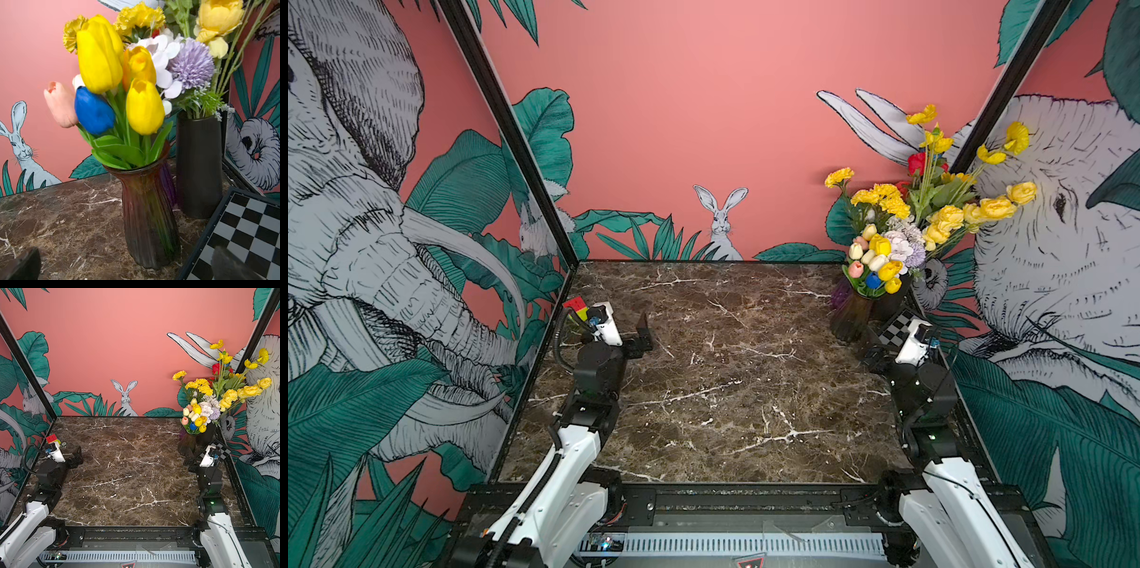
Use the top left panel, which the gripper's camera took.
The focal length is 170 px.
**Question:** up or down, end-effector frame, gripper line to the yellow tulips seen at (99,52), how far
Answer in mm. Use a full sentence.
**Answer:** According to the wrist camera, the yellow tulips seen at (99,52) sit relative to the claw's center line at 96 mm up.

**Question:** Could you tell me how far to the left or right the black-and-white chequered board seen at (253,238) is from the fingers in mm? Use a full sentence.
**Answer:** Compared with the fingertips, the black-and-white chequered board seen at (253,238) sits off to the side by 214 mm right.

**Question:** Move the jaws to point at the lilac pompom bloom seen at (191,63): how far each way in mm? Use a full sentence.
**Answer:** Aligning the claw with the lilac pompom bloom seen at (191,63) in the tool frame takes 76 mm right and 90 mm up.

**Question:** How far should the fingers shift up or down, in the wrist frame, to be in line with the blue tulip seen at (94,111) in mm? Use a full sentence.
**Answer:** On the wrist cam picture, the blue tulip seen at (94,111) is away from where the fingers aim, vertically, by 51 mm up.

**Question:** Would moving the gripper 70 mm in its pointing direction leave it still before the blue tulip seen at (94,111)? Reply YES or NO.
**Answer:** YES.

**Question:** Would a 80 mm advance of the TCP along its approach vector fall short of the lilac pompom bloom seen at (191,63)? Reply YES or NO.
**Answer:** YES.

**Question:** How far must the arm move sideways so the gripper is aligned with the black cylindrical vase seen at (198,163) in mm? Use a full sentence.
**Answer:** The side offset from the fingertips to the black cylindrical vase seen at (198,163) works out to 135 mm right.

**Question:** The black-and-white chequered board seen at (253,238): still ahead of the fingertips after they advance 90 mm in the direction they face? Reply YES or NO.
**Answer:** YES.

